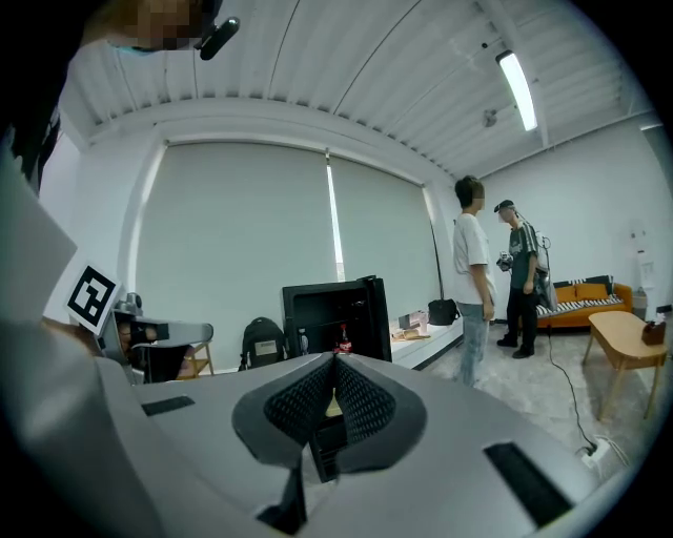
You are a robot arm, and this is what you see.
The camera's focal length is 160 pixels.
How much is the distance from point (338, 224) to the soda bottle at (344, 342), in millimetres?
1113
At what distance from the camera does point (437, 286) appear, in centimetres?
215.8
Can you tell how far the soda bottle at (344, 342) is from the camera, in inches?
28.9
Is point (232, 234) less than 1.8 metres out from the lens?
Yes
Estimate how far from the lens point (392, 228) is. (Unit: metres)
1.838
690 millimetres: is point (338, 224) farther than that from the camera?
Yes
